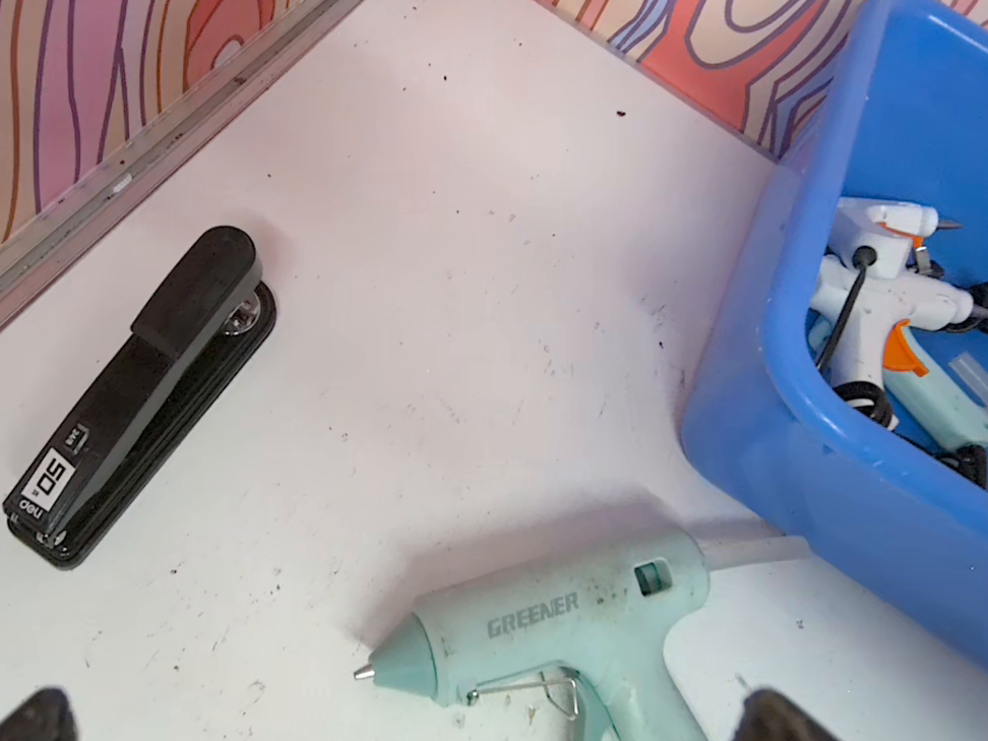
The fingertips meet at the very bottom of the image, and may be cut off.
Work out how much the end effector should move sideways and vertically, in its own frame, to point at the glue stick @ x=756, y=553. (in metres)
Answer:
0.192m to the right, 0.173m down.
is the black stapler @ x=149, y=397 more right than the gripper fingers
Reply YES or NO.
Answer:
NO.
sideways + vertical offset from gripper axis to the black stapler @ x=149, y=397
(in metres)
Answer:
0.104m to the left, 0.058m down.
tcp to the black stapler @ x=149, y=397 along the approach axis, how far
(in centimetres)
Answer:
18.0cm.
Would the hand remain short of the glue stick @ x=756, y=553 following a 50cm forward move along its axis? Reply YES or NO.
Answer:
NO.
